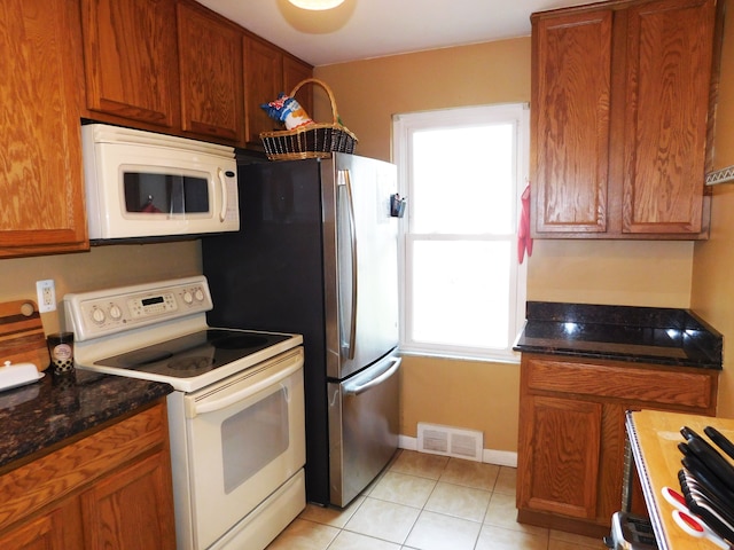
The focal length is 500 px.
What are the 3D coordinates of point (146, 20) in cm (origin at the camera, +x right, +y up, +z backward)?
(-84, 97, -192)

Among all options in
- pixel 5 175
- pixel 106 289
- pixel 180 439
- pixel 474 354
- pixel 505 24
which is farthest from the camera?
pixel 474 354

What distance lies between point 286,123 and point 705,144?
1.87 meters

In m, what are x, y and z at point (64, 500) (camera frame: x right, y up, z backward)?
(-0.83, -0.62, -1.39)

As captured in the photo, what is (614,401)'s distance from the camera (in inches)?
82.9

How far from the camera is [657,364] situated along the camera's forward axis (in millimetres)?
2020

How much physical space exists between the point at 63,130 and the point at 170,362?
2.98ft

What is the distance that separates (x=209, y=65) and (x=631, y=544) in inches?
91.9

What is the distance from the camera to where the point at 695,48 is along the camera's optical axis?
2.10m

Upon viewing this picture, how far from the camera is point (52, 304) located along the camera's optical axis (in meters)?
1.94

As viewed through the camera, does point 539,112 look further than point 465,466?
No

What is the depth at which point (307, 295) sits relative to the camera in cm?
236

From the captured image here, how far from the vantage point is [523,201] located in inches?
104

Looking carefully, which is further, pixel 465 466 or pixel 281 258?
pixel 465 466

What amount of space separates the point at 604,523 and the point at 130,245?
94.6 inches

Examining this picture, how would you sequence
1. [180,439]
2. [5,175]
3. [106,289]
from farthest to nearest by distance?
[106,289] > [180,439] > [5,175]

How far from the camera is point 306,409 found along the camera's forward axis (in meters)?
2.44

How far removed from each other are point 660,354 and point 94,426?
6.80 feet

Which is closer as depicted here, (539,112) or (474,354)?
(539,112)

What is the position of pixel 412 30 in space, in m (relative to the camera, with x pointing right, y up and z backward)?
(0.23, 1.24, -2.55)

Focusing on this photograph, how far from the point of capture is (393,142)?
2984 millimetres

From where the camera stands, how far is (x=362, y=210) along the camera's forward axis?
2.44 meters

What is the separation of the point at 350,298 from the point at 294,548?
112 cm
